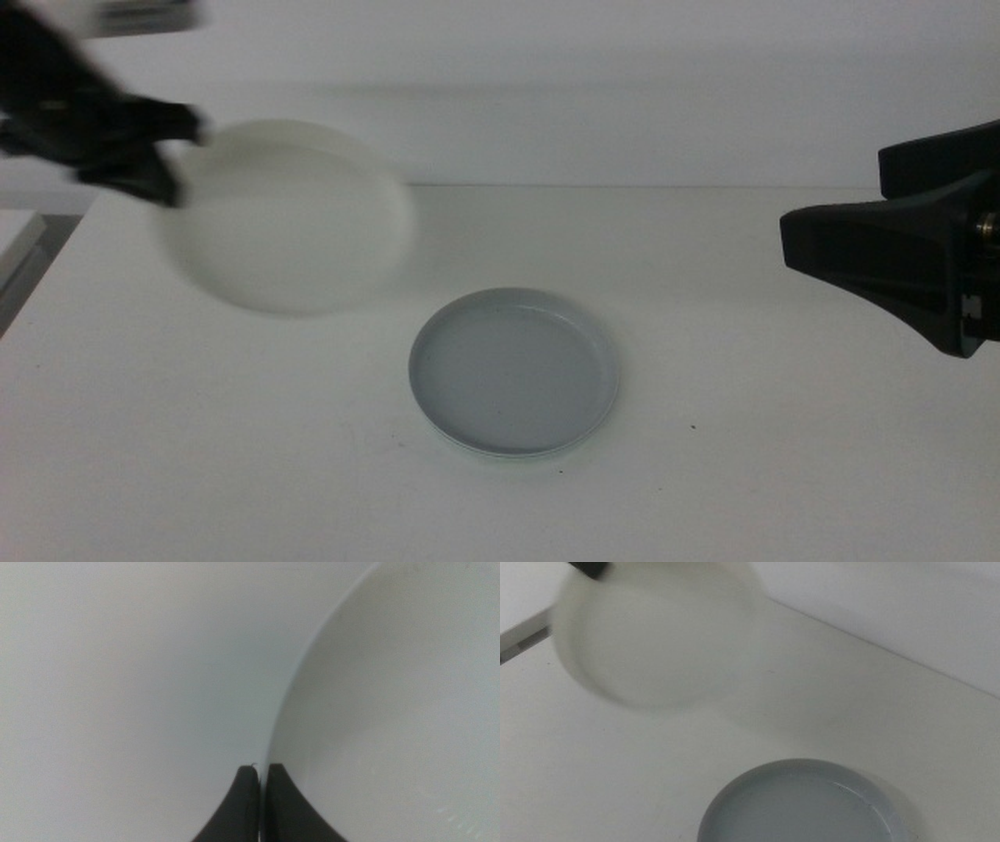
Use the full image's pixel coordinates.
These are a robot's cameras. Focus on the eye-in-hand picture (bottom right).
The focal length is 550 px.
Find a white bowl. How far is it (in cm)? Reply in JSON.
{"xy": [656, 617], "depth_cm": 49.0}
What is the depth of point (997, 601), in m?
0.540
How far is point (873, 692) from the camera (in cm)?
62.5
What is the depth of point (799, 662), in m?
0.671
